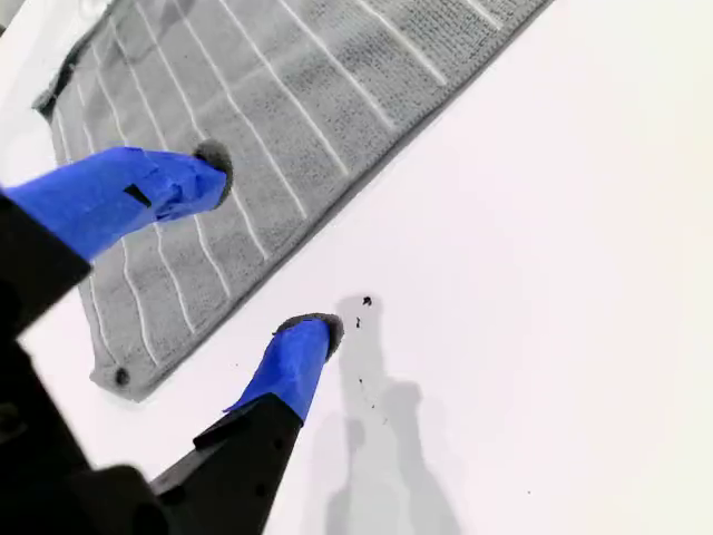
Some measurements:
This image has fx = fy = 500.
> How far does the camera sit from point (x=521, y=21)?
Its depth is about 7.4 inches.
> Give me the range from the camera to point (x=689, y=52).
That's 5.9 inches.
> Would you say point (x=144, y=418) lies more than 14 inches from where the camera is?
No.
> How far from the camera would you say point (x=527, y=253) is?
Depth: 6.3 inches.
> Estimate the distance between the camera and point (x=165, y=245).
About 10.6 inches.
